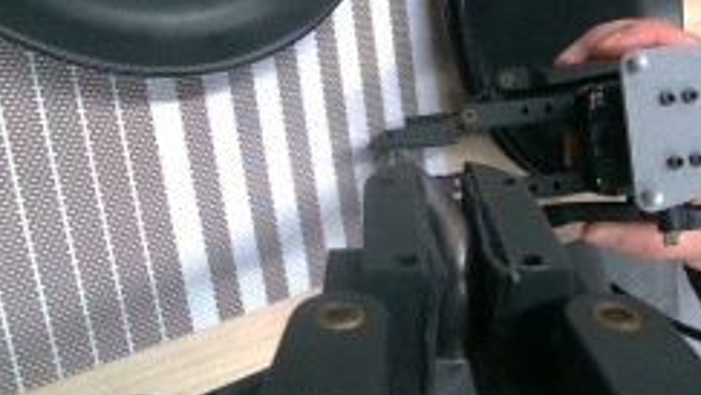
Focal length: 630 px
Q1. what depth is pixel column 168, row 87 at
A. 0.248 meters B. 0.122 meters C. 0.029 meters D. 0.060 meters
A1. A

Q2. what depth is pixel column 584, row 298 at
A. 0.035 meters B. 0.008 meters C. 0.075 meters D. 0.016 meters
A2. C

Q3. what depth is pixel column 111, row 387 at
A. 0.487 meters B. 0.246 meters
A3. B

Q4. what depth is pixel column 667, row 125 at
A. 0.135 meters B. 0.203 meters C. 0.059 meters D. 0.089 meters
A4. B

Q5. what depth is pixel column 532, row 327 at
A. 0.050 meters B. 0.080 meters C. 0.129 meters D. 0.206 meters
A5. B

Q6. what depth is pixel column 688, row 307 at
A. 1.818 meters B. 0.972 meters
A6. A

